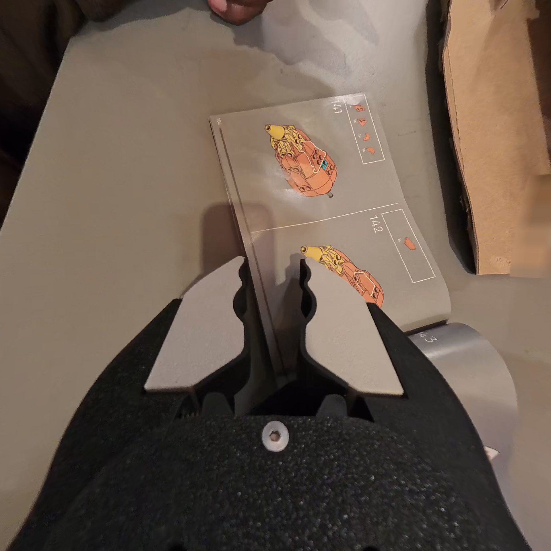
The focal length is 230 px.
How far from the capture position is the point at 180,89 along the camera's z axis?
0.170 meters

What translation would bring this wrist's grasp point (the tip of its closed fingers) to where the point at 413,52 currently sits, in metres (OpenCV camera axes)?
(0.116, -0.178, 0.049)

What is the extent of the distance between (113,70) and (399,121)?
0.218 m

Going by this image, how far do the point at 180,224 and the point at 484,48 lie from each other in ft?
0.967

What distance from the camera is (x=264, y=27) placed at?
0.596 ft

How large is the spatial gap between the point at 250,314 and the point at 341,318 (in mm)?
83

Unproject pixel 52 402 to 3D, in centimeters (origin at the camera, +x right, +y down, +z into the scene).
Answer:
(-13.5, 7.7, 14.0)

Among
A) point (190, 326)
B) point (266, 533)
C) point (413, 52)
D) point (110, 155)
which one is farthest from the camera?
point (413, 52)

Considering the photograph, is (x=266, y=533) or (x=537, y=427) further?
(x=537, y=427)

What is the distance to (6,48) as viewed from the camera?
0.545ft

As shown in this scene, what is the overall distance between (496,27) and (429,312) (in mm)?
259

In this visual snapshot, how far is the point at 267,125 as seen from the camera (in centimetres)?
17.3

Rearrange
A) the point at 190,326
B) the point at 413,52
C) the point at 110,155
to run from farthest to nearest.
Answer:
1. the point at 413,52
2. the point at 110,155
3. the point at 190,326

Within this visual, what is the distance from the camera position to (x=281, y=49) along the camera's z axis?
0.181m

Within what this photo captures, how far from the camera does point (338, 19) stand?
18.9cm

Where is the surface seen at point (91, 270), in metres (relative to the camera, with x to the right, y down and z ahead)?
(-0.120, -0.003, 0.150)

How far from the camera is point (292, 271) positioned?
162 millimetres

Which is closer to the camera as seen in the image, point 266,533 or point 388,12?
point 266,533

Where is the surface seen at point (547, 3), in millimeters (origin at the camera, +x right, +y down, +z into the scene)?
(246, -246, 209)

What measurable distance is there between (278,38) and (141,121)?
0.414 ft

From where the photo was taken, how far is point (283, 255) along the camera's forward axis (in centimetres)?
16.2

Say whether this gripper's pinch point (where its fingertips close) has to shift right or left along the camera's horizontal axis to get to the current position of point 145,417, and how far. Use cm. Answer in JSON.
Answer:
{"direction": "left", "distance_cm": 3.1}

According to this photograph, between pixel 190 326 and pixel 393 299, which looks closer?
pixel 190 326

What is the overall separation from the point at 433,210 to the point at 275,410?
0.188 meters

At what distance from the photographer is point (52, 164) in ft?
0.509

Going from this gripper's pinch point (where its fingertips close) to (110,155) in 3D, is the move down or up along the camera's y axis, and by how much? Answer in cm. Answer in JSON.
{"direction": "up", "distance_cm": 7.4}

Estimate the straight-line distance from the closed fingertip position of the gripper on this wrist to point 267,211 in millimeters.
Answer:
43
